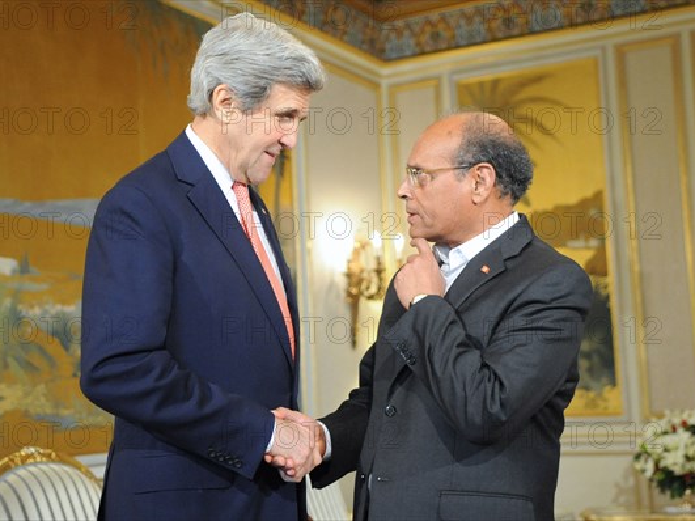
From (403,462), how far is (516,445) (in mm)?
270

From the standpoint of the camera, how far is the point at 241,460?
7.31ft

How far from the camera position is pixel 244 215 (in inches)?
99.2

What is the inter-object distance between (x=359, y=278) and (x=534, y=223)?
138cm

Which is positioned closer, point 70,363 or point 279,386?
point 279,386

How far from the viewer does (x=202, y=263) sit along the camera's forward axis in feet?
7.52

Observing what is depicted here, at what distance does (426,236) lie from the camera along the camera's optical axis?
8.71 ft

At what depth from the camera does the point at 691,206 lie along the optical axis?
7.05m

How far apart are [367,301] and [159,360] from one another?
551cm

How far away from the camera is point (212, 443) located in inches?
86.5

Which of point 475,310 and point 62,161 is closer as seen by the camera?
point 475,310

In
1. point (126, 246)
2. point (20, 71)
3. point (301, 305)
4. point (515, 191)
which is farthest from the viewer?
point (301, 305)

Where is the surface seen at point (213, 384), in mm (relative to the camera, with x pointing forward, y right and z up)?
(2278, -299, -277)

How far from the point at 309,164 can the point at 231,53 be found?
471 cm

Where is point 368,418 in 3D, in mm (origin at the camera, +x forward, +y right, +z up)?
(2818, 58, -437)

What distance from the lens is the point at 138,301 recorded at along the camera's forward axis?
214 cm

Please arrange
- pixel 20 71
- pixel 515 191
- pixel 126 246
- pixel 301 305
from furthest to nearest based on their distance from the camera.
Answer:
pixel 301 305
pixel 20 71
pixel 515 191
pixel 126 246

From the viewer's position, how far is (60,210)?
4.93 metres

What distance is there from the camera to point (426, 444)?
7.94ft

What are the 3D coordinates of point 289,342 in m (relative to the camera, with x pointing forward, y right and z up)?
(2.46, -0.14, -0.20)

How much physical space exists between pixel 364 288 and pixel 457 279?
15.8 ft

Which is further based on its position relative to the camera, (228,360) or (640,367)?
(640,367)

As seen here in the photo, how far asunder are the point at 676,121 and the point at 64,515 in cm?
507
